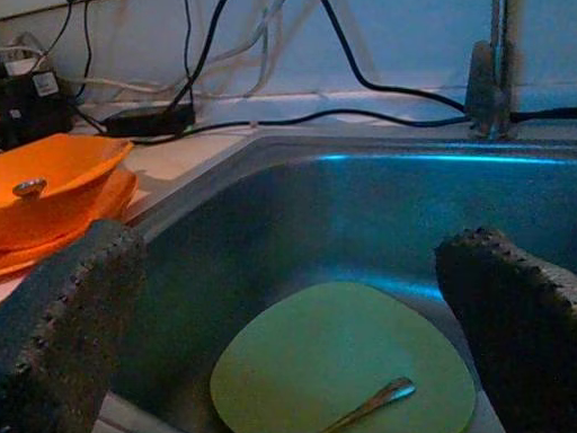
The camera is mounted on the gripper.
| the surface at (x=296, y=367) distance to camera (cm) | 44 |
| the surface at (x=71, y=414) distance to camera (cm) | 7 |
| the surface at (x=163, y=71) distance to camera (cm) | 66 |
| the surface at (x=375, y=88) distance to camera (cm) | 49 |
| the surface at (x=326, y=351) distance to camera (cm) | 45 |
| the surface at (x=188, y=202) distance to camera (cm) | 44 |
